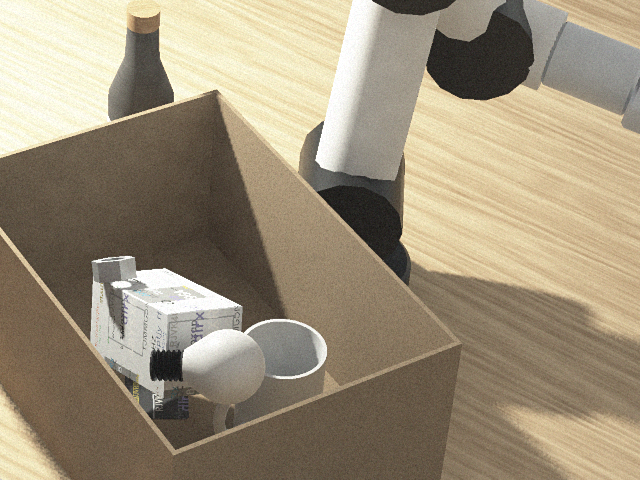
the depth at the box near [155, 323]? Roughly 1.72 m.
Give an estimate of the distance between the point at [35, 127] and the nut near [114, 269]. It's about 0.42 m.
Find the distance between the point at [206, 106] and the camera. Its depth is about 1.93 m.
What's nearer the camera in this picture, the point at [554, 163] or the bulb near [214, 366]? The bulb near [214, 366] is in front.
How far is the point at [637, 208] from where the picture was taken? Close to 2.12 m.
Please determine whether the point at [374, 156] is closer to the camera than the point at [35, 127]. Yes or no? Yes.
